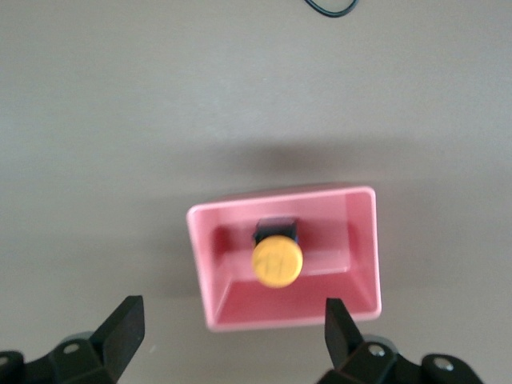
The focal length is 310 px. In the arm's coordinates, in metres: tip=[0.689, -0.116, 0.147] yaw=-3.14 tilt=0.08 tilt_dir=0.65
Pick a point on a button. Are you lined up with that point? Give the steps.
Button: at (276, 259)
Going straight down, the gripper lands at: (251, 242)
Error right in the picture ≈ 0.021 m
Error up in the picture ≈ -0.004 m
Picture right, in the arm's axes = (cos(yaw), sin(yaw)) = (cos(-3.14), sin(-3.14)) = (-1.000, -0.002)
Picture up, in the arm's axes = (-sin(yaw), cos(yaw)) = (0.002, -1.000)
Move = error right × picture right + error up × picture up = 0.021 × (-1.000, -0.002) + (-0.004) × (0.002, -1.000) = (-0.021, 0.004) m
New position = tip + move = (0.689, -0.116) + (-0.021, 0.004) = (0.668, -0.112) m
Distance to move = √((-0.021)² + 0.004²) = 0.021 m
Lined up (within 0.02 m)? 0.021 ≥ 0.02, so no
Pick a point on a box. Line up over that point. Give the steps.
Box: at (364, 247)
Going straight down, the gripper lands at: (251, 242)
Error right in the picture ≈ 0.099 m
Error up in the picture ≈ -0.009 m
Picture right, in the arm's axes = (cos(yaw), sin(yaw)) = (cos(-3.14), sin(-3.14)) = (-1.000, -0.002)
Picture up, in the arm's axes = (-sin(yaw), cos(yaw)) = (0.002, -1.000)
Move = error right × picture right + error up × picture up = 0.099 × (-1.000, -0.002) + (-0.009) × (0.002, -1.000) = (-0.099, 0.009) m
New position = tip + move = (0.689, -0.116) + (-0.099, 0.009) = (0.590, -0.107) m
Distance to move = √((-0.099)² + 0.009²) = 0.099 m
Lined up to begin with (within 0.02 m)? 0.099 ≥ 0.02, so no
